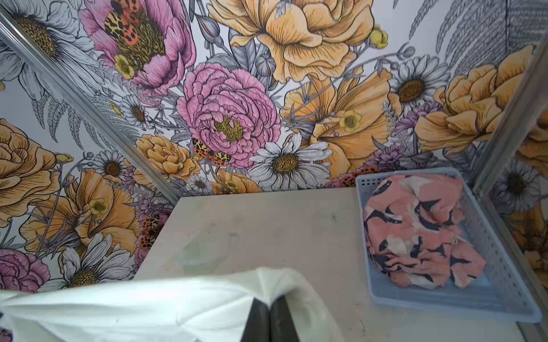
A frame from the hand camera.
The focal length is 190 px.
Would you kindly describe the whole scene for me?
A pale work surface is surrounded by panels printed with large orange, pink and white flowers and grey leaves. A light blue basket on the right holds a crumpled pink patterned cloth. White fabric stretches across the lower left, by the dark gripper at the bottom edge.
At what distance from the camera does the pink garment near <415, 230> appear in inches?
19.0 inches
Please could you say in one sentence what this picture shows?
The picture shows a dark gripper with white fabric over a pale table, with a basket of pink patterned cloth on the right and floral panels behind.
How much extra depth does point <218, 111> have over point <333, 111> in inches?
3.1 inches
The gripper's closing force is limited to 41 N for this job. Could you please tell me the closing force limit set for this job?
41 N
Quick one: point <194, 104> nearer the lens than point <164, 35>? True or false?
false
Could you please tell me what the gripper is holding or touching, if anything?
The gripper appears to be holding a piece of white fabric.
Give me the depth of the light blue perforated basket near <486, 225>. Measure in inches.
16.3 inches
